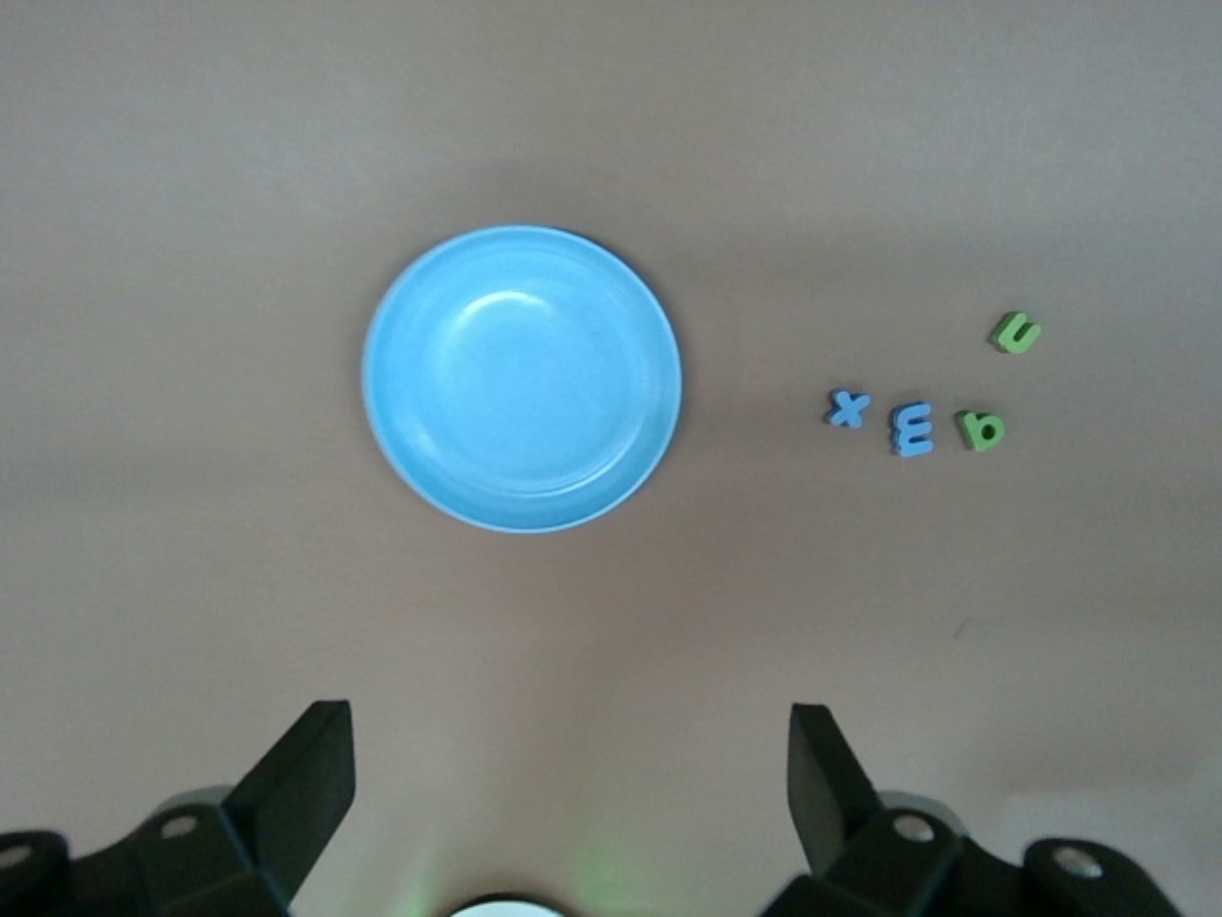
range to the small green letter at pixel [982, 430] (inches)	21
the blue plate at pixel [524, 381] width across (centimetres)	20
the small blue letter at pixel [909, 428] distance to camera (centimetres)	52
